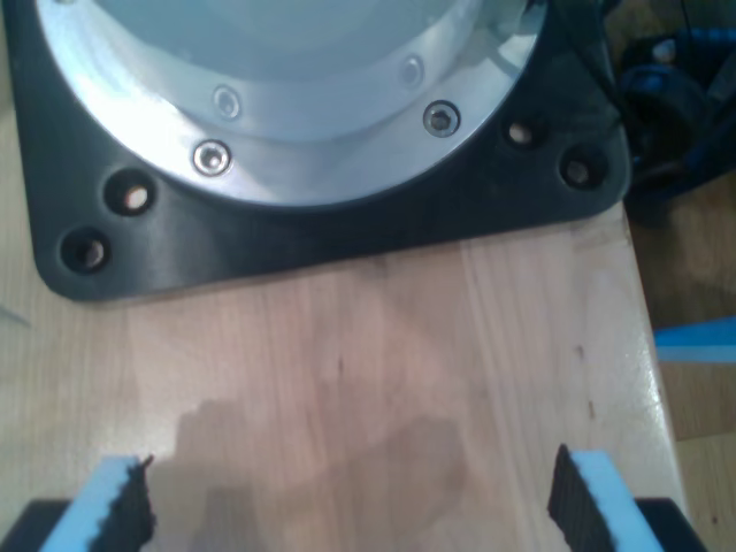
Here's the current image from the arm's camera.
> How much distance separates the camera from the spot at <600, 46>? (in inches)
I'd say 7.2 inches.
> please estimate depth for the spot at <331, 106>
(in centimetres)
Approximately 11.5 centimetres.
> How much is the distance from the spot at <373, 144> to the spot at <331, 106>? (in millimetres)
I'd say 26 millimetres.
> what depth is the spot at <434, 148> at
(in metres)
About 0.158 metres from the camera.
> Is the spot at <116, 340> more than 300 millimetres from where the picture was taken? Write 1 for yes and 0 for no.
0
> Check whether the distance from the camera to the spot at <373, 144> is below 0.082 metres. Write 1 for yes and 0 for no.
0
